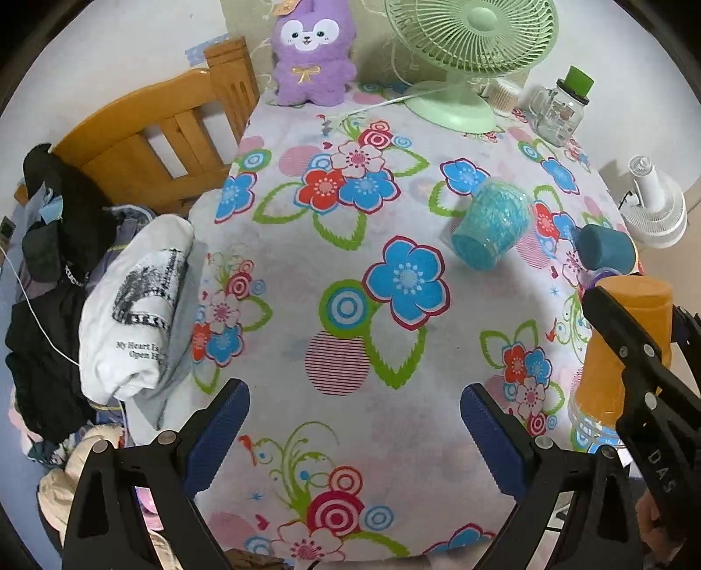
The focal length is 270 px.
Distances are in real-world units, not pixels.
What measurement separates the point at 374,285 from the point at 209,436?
0.681 ft

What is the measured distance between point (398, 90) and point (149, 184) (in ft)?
2.18

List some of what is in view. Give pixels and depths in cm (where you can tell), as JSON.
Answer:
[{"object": "floral tablecloth", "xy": [351, 342], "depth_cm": 24.1}, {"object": "wooden chair", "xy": [131, 114]}]

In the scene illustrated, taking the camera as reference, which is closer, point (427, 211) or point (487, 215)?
point (487, 215)

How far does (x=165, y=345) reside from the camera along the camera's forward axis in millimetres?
338

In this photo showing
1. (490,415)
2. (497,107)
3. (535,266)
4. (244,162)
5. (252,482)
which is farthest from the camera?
(497,107)

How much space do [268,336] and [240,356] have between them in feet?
0.11

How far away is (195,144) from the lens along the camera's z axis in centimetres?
45.4

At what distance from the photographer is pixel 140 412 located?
35.3cm

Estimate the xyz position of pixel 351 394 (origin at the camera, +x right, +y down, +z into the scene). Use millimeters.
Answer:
(-1, 78, 226)

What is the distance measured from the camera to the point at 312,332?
24.4cm

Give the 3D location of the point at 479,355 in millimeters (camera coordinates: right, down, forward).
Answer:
(121, 48, 235)

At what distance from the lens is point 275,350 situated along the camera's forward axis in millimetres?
238

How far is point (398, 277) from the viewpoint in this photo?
26.1 cm

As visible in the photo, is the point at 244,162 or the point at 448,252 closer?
the point at 448,252

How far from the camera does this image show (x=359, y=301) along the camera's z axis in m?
0.25

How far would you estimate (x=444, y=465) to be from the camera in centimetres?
20.3

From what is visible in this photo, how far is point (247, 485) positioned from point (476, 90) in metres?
0.74
